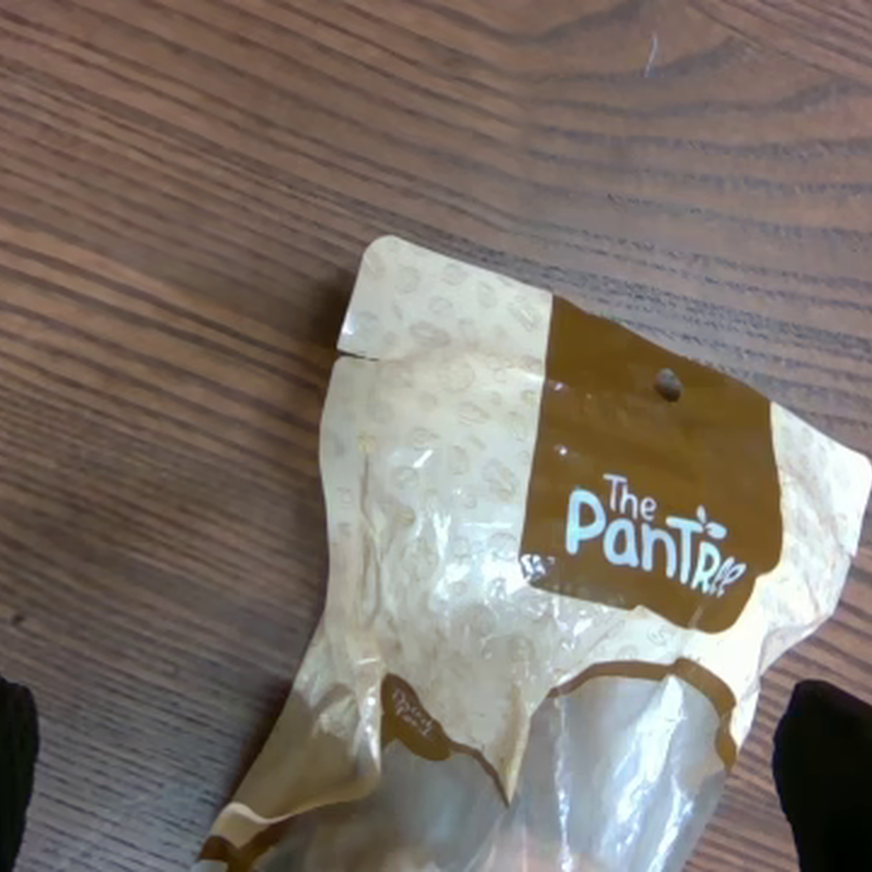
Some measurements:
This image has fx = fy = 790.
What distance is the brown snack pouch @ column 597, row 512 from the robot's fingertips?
7.8 centimeters.

